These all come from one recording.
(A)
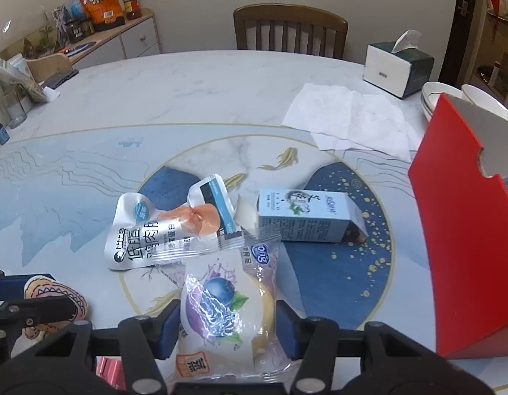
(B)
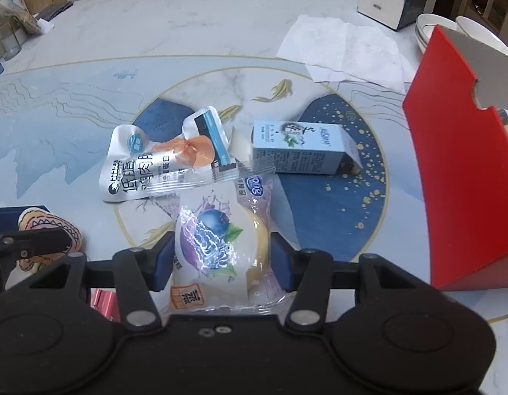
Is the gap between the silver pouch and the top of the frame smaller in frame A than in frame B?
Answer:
no
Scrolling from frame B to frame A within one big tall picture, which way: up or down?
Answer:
up
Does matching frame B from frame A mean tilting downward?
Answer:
yes
